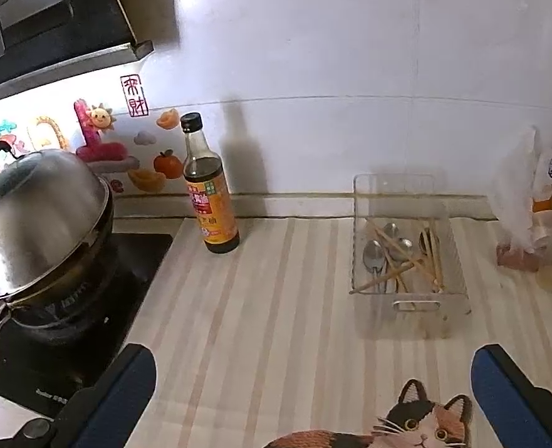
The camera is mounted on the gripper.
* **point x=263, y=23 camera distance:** 49.1 centimetres
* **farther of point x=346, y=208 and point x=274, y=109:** point x=346, y=208
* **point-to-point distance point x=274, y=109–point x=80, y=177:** 31.7 centimetres
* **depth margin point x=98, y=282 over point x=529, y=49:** 12.4 centimetres
